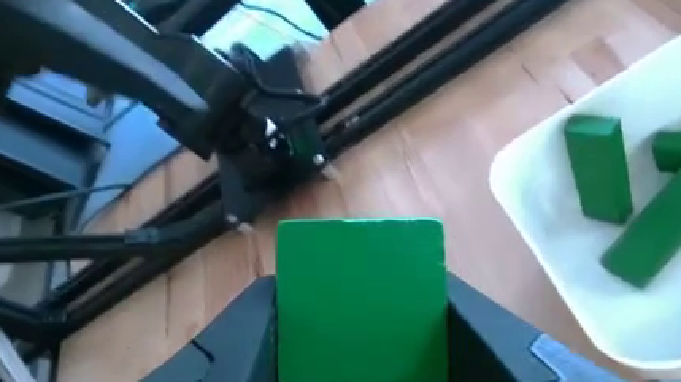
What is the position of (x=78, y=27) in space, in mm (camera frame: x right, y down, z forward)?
(-70, -44, 133)

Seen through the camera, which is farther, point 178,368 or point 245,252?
point 245,252

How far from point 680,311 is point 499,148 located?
16.5 cm

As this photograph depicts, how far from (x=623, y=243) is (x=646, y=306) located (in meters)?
0.037

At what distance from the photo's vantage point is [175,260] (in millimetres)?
553

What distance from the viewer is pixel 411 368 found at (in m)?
0.092

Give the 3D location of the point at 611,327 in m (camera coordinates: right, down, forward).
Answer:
(0.152, 0.077, 0.300)

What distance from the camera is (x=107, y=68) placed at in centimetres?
13.5

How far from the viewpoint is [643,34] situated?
0.389 m

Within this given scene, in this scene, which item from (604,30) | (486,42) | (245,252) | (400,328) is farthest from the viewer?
(245,252)

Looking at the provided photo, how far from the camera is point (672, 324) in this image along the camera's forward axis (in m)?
0.286

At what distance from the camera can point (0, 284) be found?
1.858 ft

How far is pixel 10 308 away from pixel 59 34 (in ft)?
1.801

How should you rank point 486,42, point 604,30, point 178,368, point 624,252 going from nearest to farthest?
point 178,368 → point 624,252 → point 604,30 → point 486,42

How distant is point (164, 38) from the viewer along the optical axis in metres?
0.400

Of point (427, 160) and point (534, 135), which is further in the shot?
point (427, 160)

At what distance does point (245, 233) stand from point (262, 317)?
1.455ft

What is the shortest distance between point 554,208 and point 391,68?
21.7 centimetres

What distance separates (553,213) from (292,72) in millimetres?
329

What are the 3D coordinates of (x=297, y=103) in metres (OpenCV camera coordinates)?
(-0.042, -0.083, 0.493)

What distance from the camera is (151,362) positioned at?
19.50 inches

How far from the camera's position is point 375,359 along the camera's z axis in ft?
0.301

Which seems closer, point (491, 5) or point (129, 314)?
point (491, 5)
